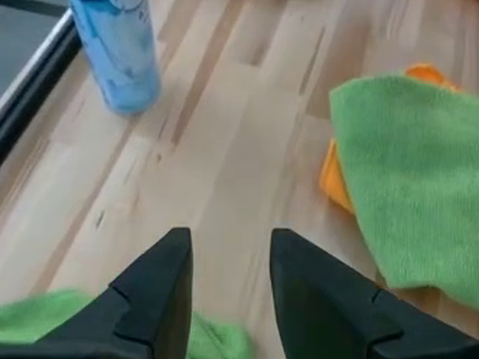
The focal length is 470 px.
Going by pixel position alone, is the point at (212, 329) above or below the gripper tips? below
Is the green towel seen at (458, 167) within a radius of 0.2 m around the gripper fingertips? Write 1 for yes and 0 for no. 0
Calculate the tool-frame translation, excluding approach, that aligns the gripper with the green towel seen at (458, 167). 0.170 m to the right, then 0.051 m down
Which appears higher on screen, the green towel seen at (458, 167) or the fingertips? the green towel seen at (458, 167)
